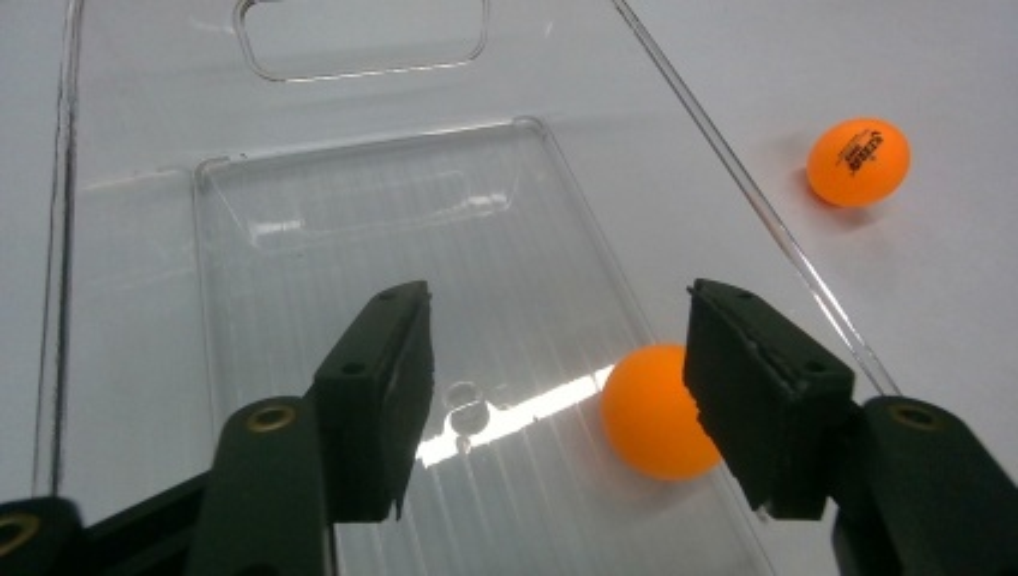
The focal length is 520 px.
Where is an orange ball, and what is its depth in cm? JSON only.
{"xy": [659, 440], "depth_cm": 14.6}
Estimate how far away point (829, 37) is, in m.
0.328
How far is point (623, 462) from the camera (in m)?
0.175
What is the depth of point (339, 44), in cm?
25.8
